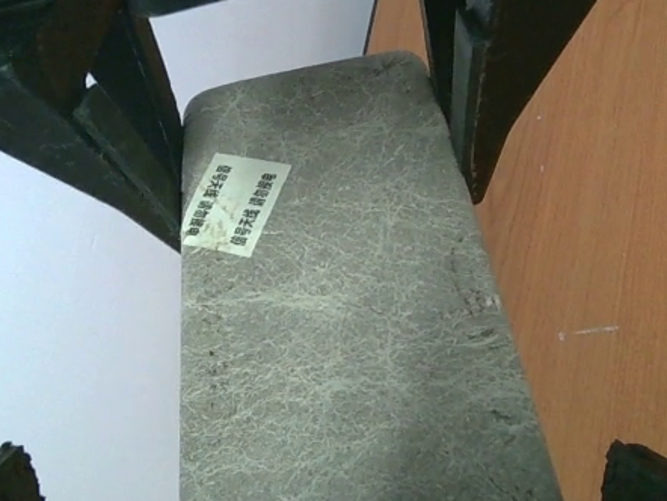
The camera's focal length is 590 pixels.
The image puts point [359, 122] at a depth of 5.5 inches.
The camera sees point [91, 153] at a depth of 4.1 inches.
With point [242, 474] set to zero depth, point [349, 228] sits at 1.0 inches.
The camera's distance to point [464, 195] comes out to 5.0 inches.
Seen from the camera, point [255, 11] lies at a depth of 21.4 inches.
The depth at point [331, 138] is 5.4 inches.
